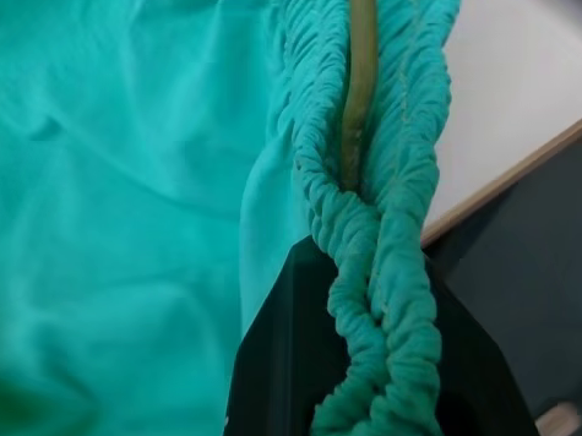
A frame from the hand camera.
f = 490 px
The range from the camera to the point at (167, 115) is 13.6 centimeters.
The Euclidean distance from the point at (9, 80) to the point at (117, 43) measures 4.2 centimeters.
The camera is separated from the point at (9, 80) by 15.4 centimeters.
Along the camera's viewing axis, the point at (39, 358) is 14.3 centimeters out.
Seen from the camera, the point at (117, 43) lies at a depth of 14.2 centimeters.
